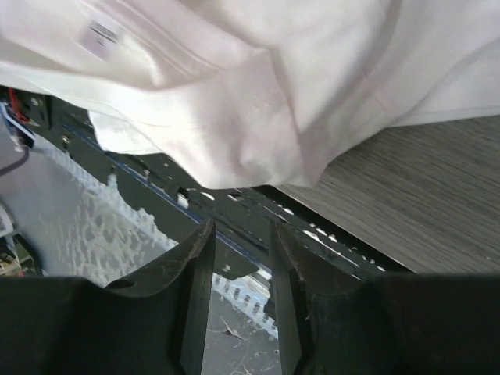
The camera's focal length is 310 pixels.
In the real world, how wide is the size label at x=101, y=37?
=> 1.6 cm, roughly.
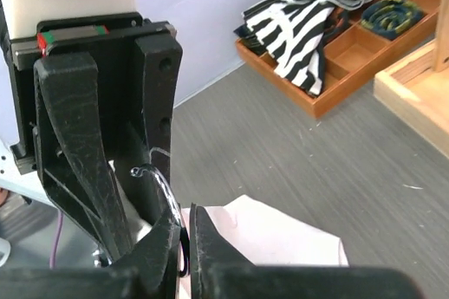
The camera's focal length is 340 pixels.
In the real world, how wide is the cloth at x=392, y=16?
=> 8.3 cm, roughly.
